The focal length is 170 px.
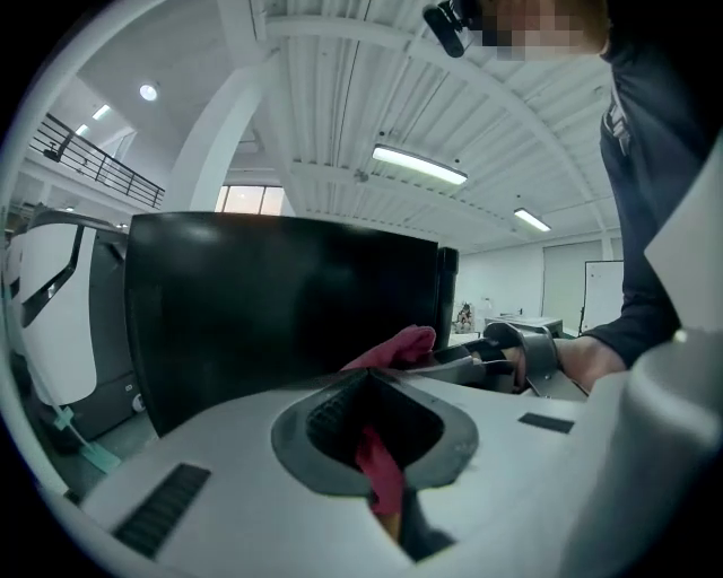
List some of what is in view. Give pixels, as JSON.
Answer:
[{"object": "cloth", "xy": [381, 473]}, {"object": "fridge wall", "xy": [281, 304]}]

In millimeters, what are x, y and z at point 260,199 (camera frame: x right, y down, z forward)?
(-4012, -3272, 5510)

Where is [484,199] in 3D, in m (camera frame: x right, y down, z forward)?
(2.196, -1.593, 2.603)

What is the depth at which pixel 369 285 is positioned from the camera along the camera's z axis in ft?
0.556

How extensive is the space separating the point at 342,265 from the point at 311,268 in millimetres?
31

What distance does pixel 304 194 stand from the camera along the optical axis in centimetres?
326.2

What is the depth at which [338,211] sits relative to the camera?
407.6 centimetres

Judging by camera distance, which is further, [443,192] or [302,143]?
[443,192]

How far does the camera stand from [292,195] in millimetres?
2819

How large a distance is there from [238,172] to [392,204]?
575.5 cm

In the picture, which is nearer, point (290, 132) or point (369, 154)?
point (290, 132)

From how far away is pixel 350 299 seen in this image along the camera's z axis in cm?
16.6

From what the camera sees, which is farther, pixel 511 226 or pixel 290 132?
pixel 511 226

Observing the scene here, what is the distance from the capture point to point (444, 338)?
19.1 cm

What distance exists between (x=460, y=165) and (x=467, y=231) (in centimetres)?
279.5

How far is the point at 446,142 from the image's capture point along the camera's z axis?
1575mm

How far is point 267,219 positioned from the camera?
0.149 meters

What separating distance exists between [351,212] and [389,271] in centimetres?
431.4
